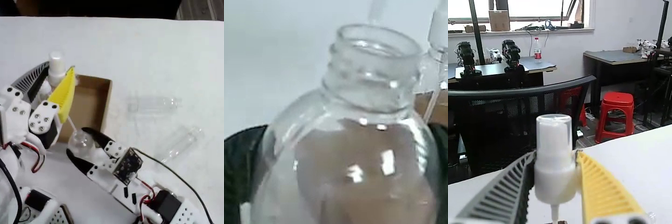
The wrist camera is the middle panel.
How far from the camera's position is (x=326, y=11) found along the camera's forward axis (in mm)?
505

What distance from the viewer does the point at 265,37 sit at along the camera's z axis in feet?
1.51

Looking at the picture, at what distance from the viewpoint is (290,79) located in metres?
0.41

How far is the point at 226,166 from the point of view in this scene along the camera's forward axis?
108 mm

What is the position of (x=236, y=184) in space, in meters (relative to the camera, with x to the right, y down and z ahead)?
(-0.021, 0.015, 0.106)

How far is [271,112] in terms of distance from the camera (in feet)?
1.25

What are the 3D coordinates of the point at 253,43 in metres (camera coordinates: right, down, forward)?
(-0.076, -0.063, 0.450)

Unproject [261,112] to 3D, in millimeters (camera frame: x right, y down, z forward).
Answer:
(-57, 0, 380)

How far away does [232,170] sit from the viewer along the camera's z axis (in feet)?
0.35

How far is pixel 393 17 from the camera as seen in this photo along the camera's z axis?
0.50 metres

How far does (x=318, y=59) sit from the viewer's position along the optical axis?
17.13 inches

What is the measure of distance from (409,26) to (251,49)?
161 mm

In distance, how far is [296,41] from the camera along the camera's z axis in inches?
18.00
